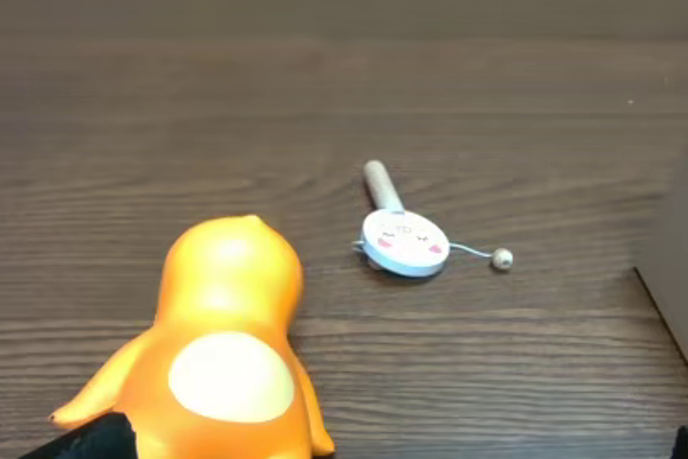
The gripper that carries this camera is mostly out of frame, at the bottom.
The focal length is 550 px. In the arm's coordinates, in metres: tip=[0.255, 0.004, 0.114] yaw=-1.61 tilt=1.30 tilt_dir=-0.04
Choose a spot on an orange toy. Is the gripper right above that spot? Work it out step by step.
Orange toy: at (208, 383)
Going straight down, the gripper lands: below the picture
Error right in the picture ~ -0.059 m
Error up in the picture ~ 0.047 m
Picture right, in the arm's axes = (cos(yaw), sin(yaw)) = (cos(-1.61), sin(-1.61)) = (-0.039, -0.999)
Picture up, in the arm's axes = (-sin(yaw), cos(yaw)) = (0.999, -0.039)
Move = error right * picture right + error up * picture up = -0.059 * (-0.039, -0.999) + 0.047 * (0.999, -0.039) = (0.049, 0.057) m
Goal = tip + move = (0.255, 0.004) + (0.049, 0.057) = (0.304, 0.061) m
Length of the move = sqrt(0.049**2 + 0.057**2) = 0.075 m
Lined up (within 0.02 m)? 0.075 >= 0.02, so no
